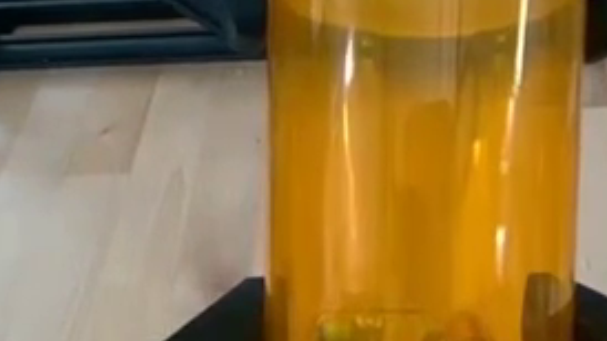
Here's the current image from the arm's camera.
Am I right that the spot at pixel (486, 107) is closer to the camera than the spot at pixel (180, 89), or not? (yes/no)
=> yes
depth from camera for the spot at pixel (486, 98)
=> roughly 7.9 cm
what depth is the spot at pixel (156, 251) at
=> roughly 45.1 cm
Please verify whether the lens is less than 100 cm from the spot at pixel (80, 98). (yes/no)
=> yes
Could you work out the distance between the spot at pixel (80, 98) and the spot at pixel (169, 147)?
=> roughly 9.5 cm
